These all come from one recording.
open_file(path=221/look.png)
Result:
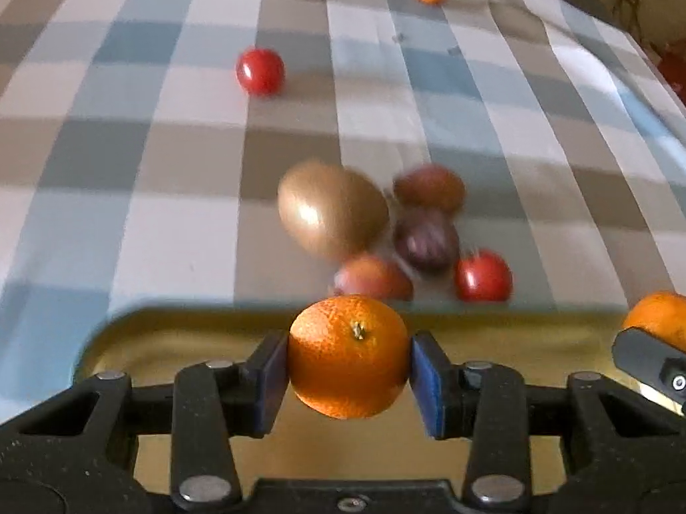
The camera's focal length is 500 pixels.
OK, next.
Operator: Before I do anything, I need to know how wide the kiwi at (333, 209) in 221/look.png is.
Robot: 61 millimetres
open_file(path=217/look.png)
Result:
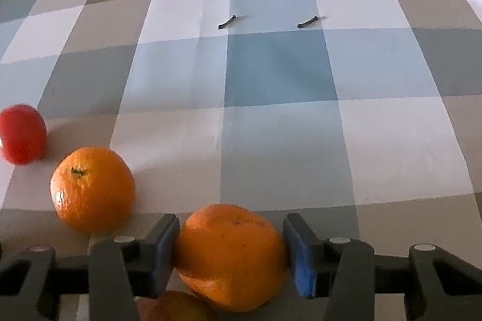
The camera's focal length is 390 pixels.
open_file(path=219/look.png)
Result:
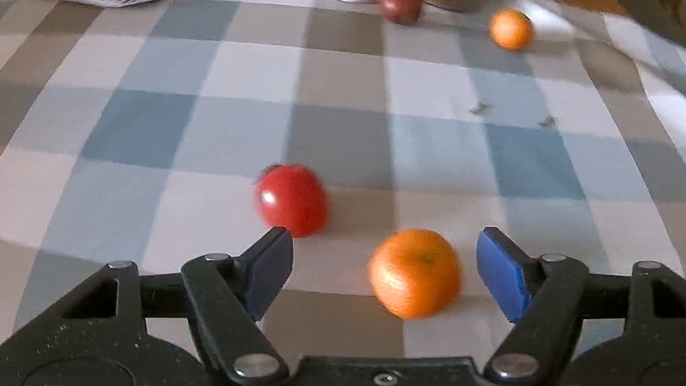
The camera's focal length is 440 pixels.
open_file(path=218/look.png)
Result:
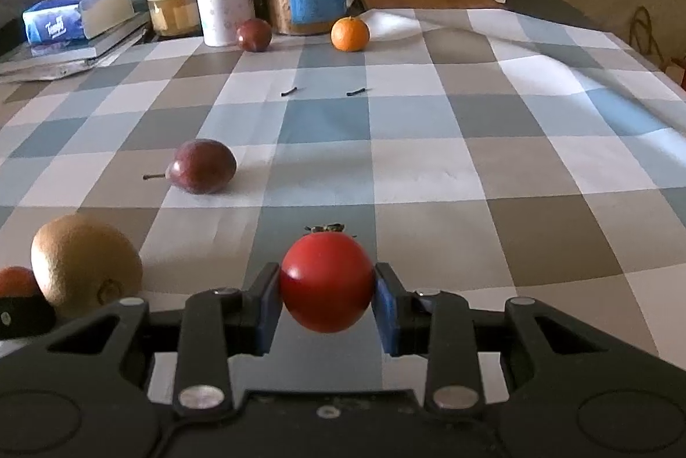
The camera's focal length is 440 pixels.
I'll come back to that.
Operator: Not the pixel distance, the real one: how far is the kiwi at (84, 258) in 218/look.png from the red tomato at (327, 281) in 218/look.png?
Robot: 115 millimetres
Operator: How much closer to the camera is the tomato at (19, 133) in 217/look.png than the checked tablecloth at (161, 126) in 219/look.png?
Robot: 52 millimetres
